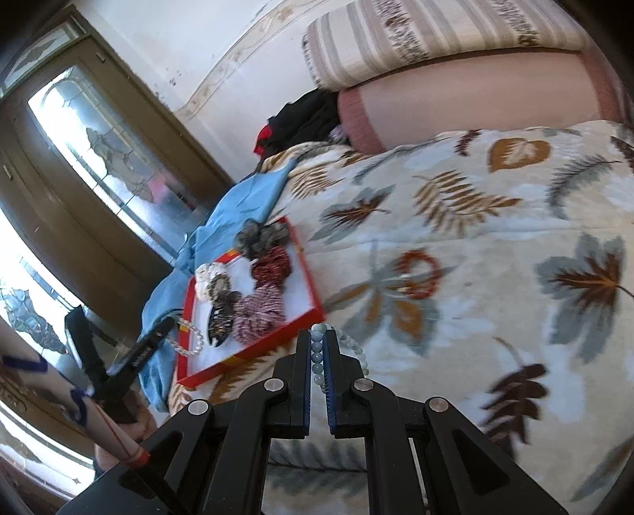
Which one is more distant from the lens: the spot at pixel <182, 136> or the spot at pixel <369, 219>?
The spot at pixel <182, 136> is further.
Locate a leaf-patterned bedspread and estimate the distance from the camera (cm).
<495, 238>, 22.0 cm
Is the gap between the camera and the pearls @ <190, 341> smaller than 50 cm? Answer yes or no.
yes
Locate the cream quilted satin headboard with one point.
I'd need a view that shows the cream quilted satin headboard, and this one doesn't.
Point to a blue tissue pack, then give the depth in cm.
I can't spot any blue tissue pack.
